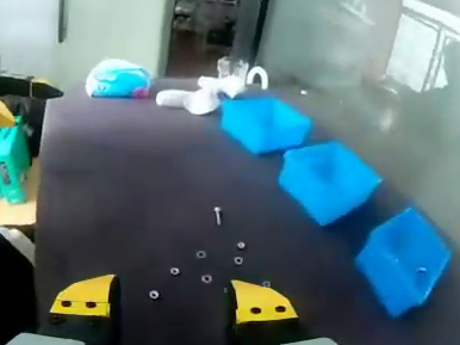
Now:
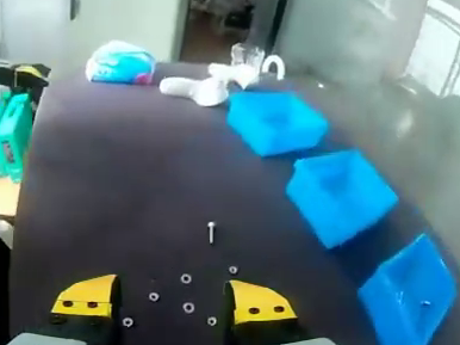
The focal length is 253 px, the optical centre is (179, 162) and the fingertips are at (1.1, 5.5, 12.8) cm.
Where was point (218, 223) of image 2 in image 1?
[223, 209]
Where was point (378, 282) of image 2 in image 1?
[373, 250]
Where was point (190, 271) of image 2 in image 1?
[191, 264]
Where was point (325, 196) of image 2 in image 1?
[315, 181]
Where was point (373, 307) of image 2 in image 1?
[371, 270]
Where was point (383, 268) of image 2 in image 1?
[375, 234]
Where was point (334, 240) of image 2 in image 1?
[327, 218]
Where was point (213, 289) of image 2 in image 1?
[216, 280]
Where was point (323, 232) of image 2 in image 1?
[316, 211]
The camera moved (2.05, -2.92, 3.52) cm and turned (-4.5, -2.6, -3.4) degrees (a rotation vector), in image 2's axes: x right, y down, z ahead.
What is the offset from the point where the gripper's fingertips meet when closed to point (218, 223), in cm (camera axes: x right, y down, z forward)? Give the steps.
In image 1: (223, 209)
Lens distortion: small
Without the rotation = (223, 209) rotated by (4.5, 2.6, 3.4) degrees = (232, 192)
Disparity in y = 192 − 223 = -31 px
Pixels from centre = 192 − 162 = 30 px
Depth = (focal length × move down − pixels from centre × move ahead) ÷ disparity = (253 × (-2.92) − 30 × 3.52) ÷ (-31) = (-738.76 − 105.6) ÷ (-31) = -844.36 ÷ (-31) = 27.2 cm
Right of the camera ≈ 4.2 cm
Down from the camera ≈ 6.8 cm
From the fingertips = (right, down, depth) − fingertips = (4.2, 6.8, 27.2) − (1.1, 5.5, 12.8) = (3.1, 1.3, 14.4) cm
Between the fingers? no
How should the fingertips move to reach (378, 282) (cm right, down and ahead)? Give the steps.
In image 1: (373, 250)
Lens distortion: too large to triangulate
Depth by eye ≈ 19.1 cm
Right of the camera ≈ 21.9 cm
Down from the camera ≈ 13.2 cm
From the fingertips = (right, down, depth) − fingertips = (21.9, 13.2, 19.1) − (1.1, 5.5, 12.8) = (20.8, 7.7, 6.3) cm
Between the fingers? no
